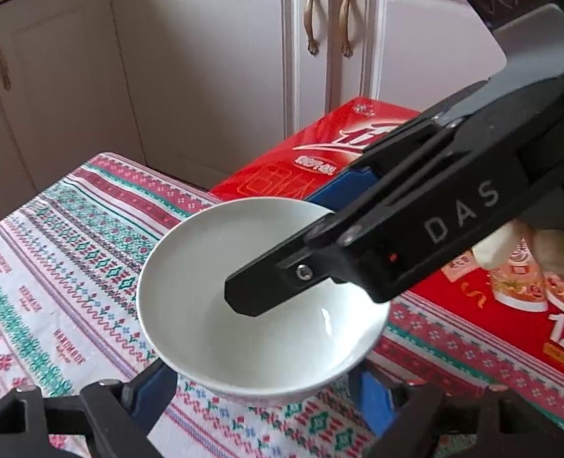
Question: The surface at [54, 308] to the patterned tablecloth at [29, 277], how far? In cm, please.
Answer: About 5.3 cm.

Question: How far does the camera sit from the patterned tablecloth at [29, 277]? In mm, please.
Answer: I'd estimate 279 mm.

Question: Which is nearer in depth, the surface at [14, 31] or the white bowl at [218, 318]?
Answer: Pretty sure it's the white bowl at [218, 318].

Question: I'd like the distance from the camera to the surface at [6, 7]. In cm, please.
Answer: 58.1 cm from the camera.

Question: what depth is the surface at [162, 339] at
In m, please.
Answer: That's 0.142 m.

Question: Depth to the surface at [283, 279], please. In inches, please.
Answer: Approximately 4.7 in.

